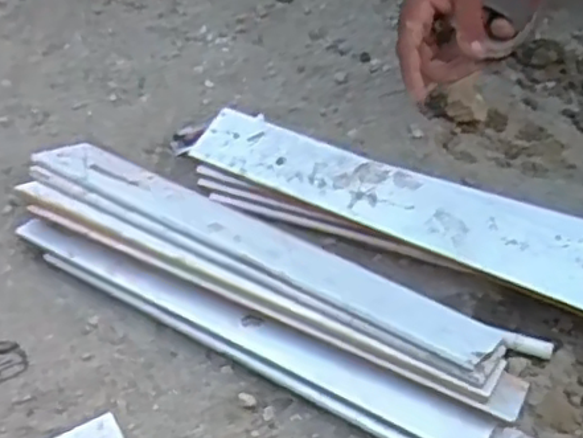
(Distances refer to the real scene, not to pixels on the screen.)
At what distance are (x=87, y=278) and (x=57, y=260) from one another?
0.04 metres

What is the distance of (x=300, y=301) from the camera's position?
71.1 centimetres

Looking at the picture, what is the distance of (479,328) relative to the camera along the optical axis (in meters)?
0.70

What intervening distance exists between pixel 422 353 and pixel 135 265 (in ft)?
0.95

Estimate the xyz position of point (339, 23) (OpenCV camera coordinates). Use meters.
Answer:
(0.063, -0.243, 1.004)

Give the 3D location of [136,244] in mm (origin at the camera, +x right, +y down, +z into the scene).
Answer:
(-143, 25, 767)

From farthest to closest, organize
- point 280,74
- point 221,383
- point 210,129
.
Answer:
point 280,74 > point 210,129 > point 221,383

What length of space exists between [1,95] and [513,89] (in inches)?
23.05

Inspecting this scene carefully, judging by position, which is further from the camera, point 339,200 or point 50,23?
point 50,23

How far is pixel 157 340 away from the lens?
2.501 ft

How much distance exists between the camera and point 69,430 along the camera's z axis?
0.71 meters

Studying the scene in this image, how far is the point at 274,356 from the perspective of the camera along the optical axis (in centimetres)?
70.8

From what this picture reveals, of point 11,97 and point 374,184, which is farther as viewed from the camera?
point 11,97

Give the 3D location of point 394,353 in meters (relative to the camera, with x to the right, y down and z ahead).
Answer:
(0.091, 0.118, 0.676)

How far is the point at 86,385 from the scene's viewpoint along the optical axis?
746 mm

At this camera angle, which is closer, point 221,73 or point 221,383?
point 221,383

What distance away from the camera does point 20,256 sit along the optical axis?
830mm

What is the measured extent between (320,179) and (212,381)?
0.23 metres

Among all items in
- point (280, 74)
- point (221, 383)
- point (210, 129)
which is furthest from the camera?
point (280, 74)

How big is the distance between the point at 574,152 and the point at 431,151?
0.17 metres

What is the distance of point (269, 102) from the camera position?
0.91 m

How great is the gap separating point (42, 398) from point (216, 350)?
0.533 ft

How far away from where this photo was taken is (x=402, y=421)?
2.139ft
